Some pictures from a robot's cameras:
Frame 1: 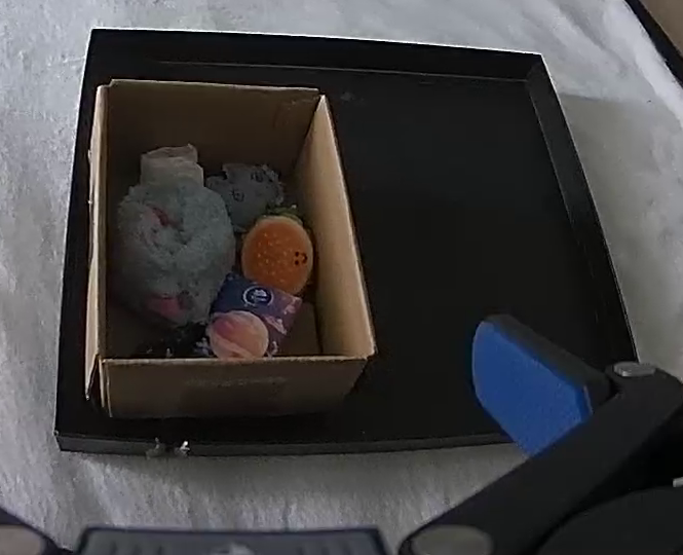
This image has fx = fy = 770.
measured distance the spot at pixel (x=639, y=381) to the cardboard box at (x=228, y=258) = 0.380 m
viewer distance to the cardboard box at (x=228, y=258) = 0.462 m
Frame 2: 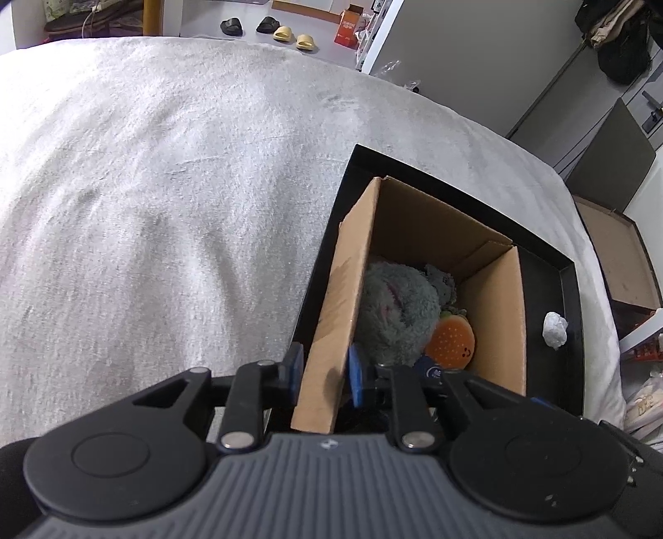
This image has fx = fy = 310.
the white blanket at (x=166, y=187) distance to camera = 0.283 m
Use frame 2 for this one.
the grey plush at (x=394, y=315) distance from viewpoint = 0.210 m
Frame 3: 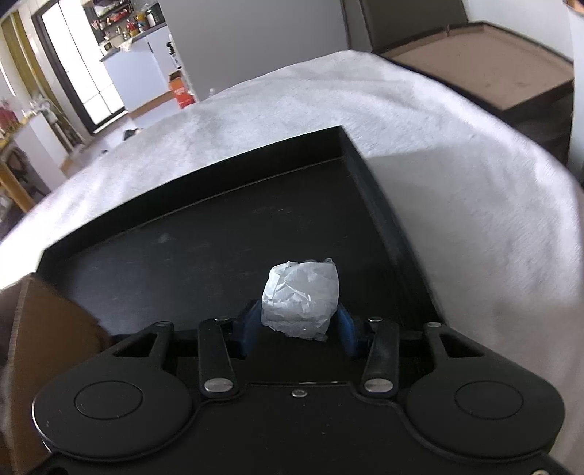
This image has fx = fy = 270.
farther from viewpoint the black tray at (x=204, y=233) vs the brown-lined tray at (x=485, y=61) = The brown-lined tray
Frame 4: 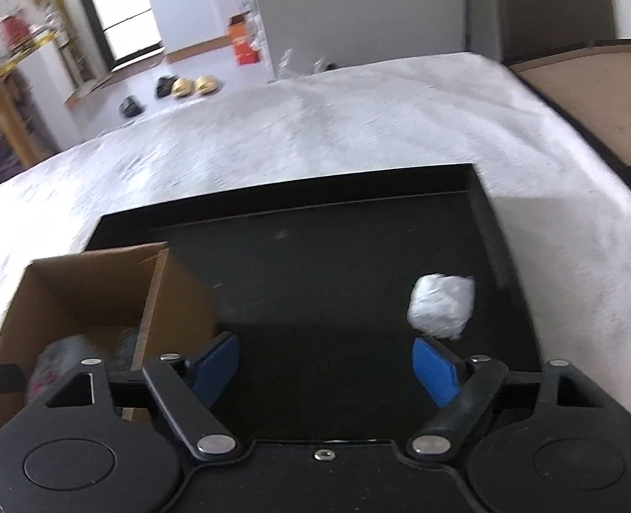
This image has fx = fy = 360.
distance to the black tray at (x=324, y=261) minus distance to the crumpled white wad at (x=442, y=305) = 0.073 m
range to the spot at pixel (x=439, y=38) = 1.329 m
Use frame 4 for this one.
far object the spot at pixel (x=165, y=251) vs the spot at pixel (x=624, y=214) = The spot at pixel (x=624, y=214)
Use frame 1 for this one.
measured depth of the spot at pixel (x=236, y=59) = 0.600 m
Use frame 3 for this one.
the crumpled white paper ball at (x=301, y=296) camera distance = 0.118 m
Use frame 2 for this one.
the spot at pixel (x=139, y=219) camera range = 0.258 m
